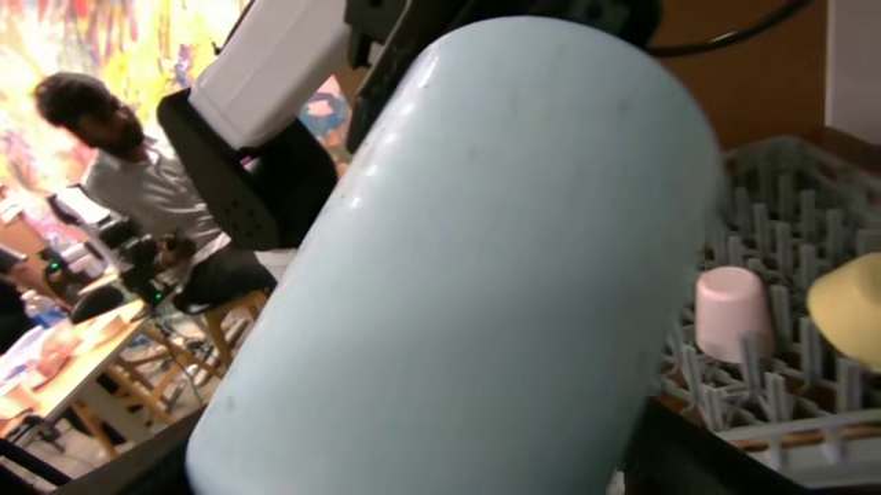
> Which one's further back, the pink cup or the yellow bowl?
the pink cup
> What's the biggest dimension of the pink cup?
0.103 m
